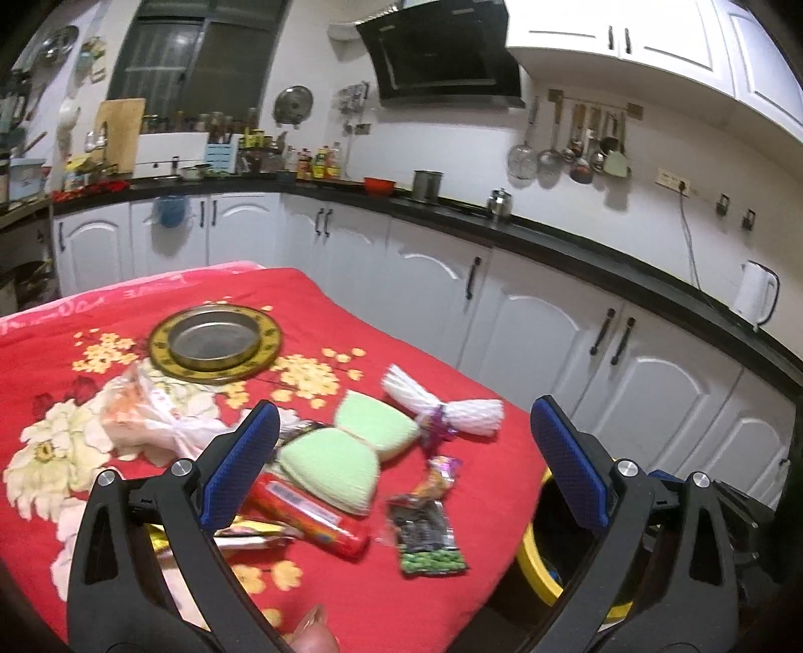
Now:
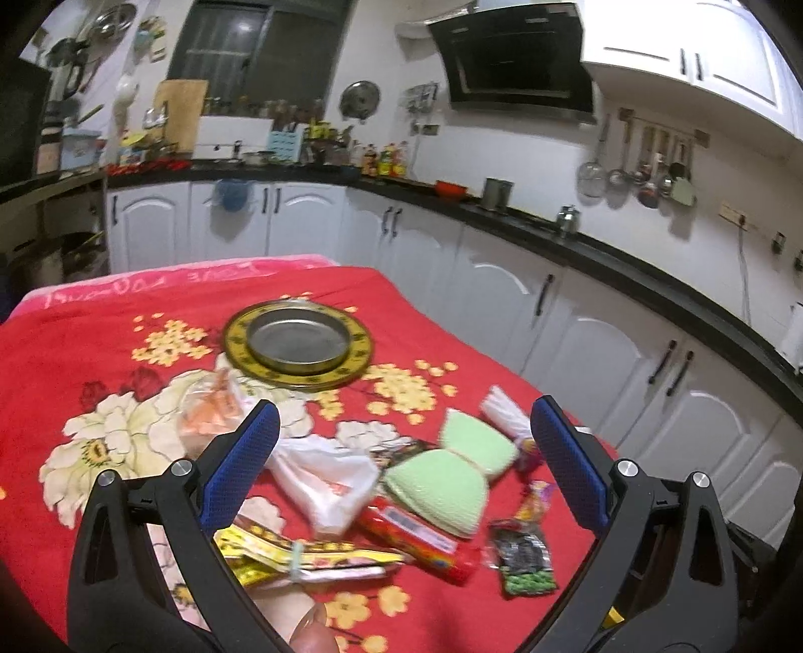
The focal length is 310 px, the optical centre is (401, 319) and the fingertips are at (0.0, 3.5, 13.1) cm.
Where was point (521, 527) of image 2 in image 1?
[412, 503]
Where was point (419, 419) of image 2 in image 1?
[321, 403]
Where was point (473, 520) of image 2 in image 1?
[360, 496]
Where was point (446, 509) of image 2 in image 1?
[333, 485]
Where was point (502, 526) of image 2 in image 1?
[393, 501]
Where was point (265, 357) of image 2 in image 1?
[183, 358]
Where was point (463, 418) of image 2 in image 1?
[361, 399]
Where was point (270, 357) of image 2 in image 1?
[187, 357]
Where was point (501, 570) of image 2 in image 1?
[397, 547]
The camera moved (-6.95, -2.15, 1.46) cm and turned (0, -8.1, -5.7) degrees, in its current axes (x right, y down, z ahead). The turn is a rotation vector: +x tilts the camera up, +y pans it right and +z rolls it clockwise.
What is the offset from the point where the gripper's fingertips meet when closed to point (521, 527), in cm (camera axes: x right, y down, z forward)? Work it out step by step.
In image 1: (412, 503)
Lens distortion: too large to triangulate
Depth by eye ≈ 19.5 cm
Right of the camera ≈ 9.7 cm
Down from the camera ≈ 16.8 cm
Offset = (right, down, depth) − fingertips = (9.7, 16.8, 19.5) − (0.0, 3.5, 13.1) = (9.7, 13.3, 6.4) cm
Between the fingers? no
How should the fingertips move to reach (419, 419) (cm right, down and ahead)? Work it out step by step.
In image 1: (321, 403)
Lens distortion: too large to triangulate
Depth by eye ≈ 32.1 cm
Right of the camera ≈ 1.9 cm
Down from the camera ≈ 10.7 cm
Offset = (right, down, depth) − fingertips = (1.9, 10.7, 32.1) − (0.0, 3.5, 13.1) = (1.9, 7.2, 19.0) cm
Between the fingers? no
